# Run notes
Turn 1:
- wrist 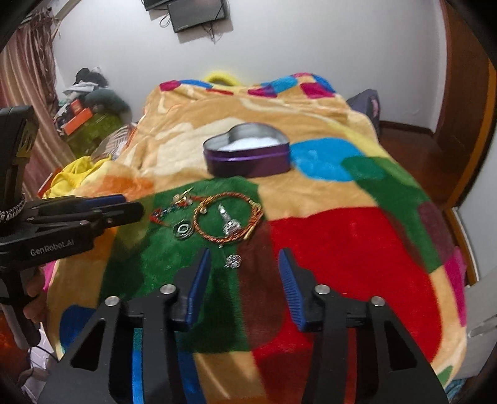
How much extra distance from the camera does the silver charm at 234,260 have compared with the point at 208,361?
The gap is 0.052 metres.
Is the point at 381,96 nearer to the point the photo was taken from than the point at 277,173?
No
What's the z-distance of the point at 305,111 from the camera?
About 0.420 metres.
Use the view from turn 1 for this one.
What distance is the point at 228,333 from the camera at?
0.100 metres or so.
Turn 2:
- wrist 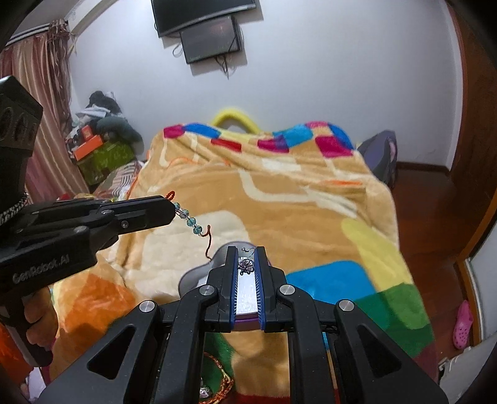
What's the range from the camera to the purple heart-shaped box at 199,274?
Around 0.193 metres.
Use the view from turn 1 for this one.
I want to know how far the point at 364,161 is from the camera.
0.201 metres, roughly.
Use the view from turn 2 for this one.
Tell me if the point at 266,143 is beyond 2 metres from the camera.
No
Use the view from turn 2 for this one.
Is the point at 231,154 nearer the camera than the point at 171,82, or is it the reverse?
It looks like the point at 231,154 is nearer.
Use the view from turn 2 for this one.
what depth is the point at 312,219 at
I'd estimate 0.265 metres.
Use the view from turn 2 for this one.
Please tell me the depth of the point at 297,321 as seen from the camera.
It's about 0.060 metres away.
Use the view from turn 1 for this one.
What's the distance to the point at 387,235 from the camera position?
I'd say 0.121 metres.
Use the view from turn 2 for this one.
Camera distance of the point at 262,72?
Close to 1.067 metres.
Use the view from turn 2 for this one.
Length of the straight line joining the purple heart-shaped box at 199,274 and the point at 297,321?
~0.151 metres
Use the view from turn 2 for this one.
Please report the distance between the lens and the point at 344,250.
Looks like 0.206 metres.
